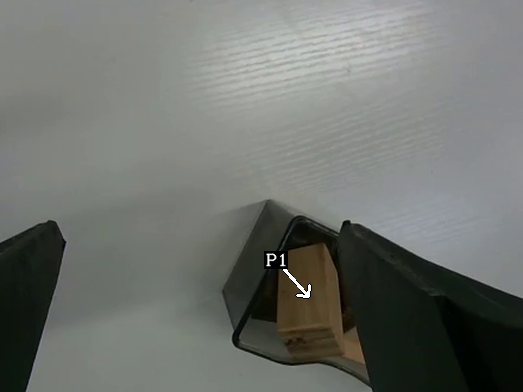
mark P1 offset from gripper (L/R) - Right 0.06 metres
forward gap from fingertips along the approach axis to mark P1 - 0.03 metres
